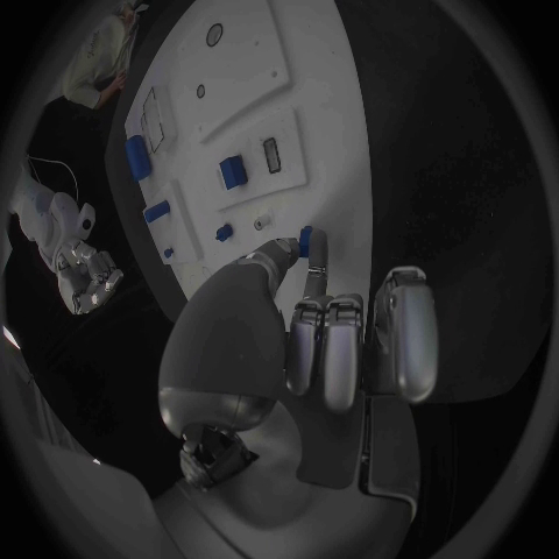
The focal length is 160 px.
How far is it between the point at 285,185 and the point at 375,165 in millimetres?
74

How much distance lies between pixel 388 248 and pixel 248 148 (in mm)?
143

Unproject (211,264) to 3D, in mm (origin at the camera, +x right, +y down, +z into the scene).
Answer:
(-112, -21, 236)

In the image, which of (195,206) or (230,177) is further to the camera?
(195,206)

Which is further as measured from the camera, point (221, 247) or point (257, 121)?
point (221, 247)

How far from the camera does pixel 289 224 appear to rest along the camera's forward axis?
0.148 meters

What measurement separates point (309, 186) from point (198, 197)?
14.5cm

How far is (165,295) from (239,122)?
1.589 feet

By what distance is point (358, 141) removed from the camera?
91 mm

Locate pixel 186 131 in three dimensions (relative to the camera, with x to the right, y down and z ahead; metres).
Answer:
(-0.114, -0.144, 0.136)

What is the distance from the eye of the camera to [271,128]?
0.338 feet

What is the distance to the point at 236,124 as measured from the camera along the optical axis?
117 mm

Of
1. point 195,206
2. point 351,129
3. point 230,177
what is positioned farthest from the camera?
point 195,206

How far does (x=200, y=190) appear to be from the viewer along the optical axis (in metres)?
0.171

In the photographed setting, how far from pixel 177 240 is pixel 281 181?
197mm

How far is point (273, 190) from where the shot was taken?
13.0 centimetres

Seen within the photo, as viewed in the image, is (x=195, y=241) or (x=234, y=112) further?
(x=195, y=241)

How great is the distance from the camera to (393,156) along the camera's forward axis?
8.8 centimetres

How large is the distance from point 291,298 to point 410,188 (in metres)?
0.157

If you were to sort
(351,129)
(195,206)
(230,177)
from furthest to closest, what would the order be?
(195,206), (230,177), (351,129)

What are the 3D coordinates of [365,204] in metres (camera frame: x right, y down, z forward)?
(0.066, -0.049, 0.111)

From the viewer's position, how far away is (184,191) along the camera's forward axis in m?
0.184

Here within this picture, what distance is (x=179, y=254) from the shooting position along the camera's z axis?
0.239 metres
